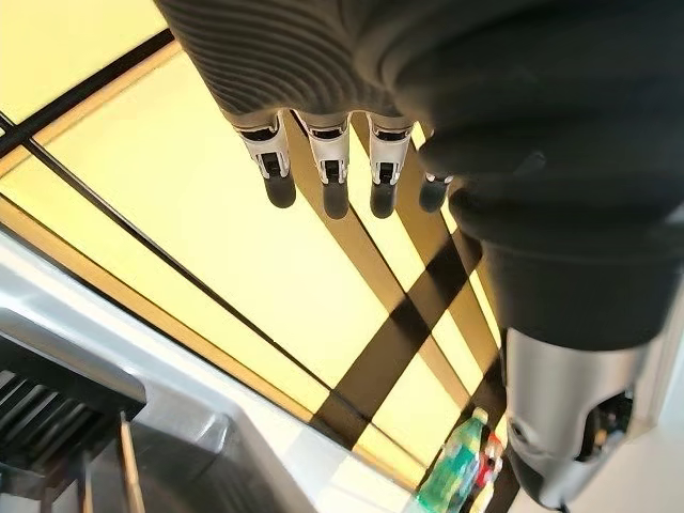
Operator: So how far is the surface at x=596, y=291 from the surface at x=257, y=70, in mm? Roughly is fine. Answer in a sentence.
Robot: distance from the surface at x=596, y=291 to the surface at x=257, y=70 is roughly 78 mm
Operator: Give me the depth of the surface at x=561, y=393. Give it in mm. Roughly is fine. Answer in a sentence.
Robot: Looking through the camera, the surface at x=561, y=393 is about 71 mm away.
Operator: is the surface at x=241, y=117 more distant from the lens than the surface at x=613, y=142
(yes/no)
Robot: yes
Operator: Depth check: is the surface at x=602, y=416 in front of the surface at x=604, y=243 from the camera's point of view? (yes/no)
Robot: no
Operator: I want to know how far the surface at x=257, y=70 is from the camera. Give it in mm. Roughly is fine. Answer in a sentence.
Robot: The surface at x=257, y=70 has a depth from the camera of 71 mm.
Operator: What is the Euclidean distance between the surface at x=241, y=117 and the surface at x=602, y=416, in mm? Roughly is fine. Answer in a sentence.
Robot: Between the surface at x=241, y=117 and the surface at x=602, y=416, the distance is 114 mm.
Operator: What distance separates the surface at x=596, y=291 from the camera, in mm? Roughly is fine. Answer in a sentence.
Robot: The picture puts the surface at x=596, y=291 at a depth of 57 mm.
